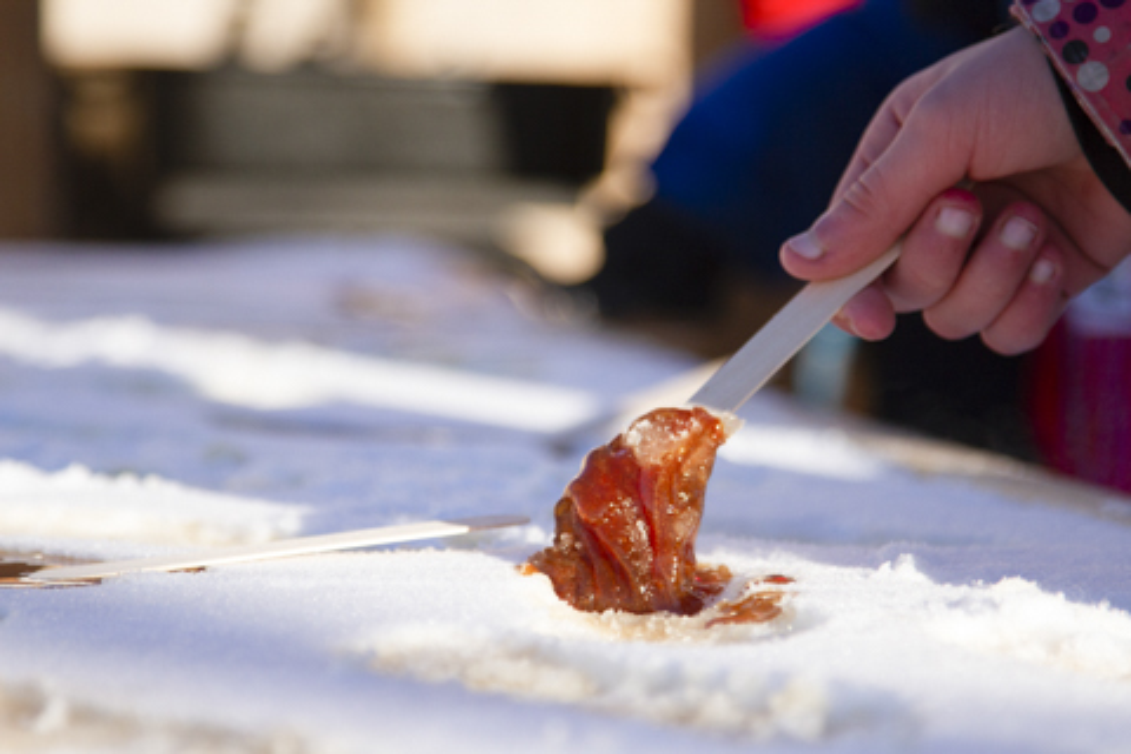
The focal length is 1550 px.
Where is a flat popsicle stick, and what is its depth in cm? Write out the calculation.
Location: (283, 550)
Opposite edges: (24, 578), (528, 521)
Apparent span = √((528 − 24)² + (578 − 521)²) = 507 px
Real span ≈ 11.2 cm
Distance from the camera = focal length × real span ÷ apparent span = 1550 × 11.2 ÷ 507 = 34.2 cm
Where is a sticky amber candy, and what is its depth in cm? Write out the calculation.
Location: (639, 519)
Opposite edges: (594, 611), (691, 408)
Apparent span = √((691 − 594)² + (611 − 408)²) = 225 px
Real span ≈ 4.7 cm
Distance from the camera = focal length × real span ÷ apparent span = 1550 × 4.7 ÷ 225 = 32.4 cm
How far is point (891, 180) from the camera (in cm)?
35.7
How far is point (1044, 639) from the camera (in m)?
0.295
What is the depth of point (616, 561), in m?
0.319
